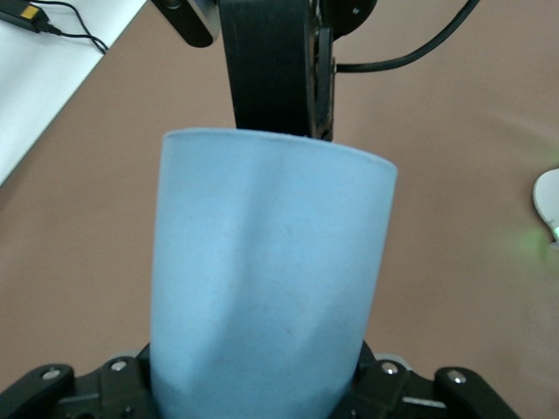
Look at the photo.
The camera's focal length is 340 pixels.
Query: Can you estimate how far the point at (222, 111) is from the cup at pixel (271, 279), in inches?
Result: roughly 26in
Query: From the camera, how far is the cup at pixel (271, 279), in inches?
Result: roughly 3in
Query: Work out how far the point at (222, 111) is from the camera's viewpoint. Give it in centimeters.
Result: roughly 69cm
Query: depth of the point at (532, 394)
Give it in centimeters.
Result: roughly 57cm
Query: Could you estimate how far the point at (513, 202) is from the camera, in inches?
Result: roughly 27in
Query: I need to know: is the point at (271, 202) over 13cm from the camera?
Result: no
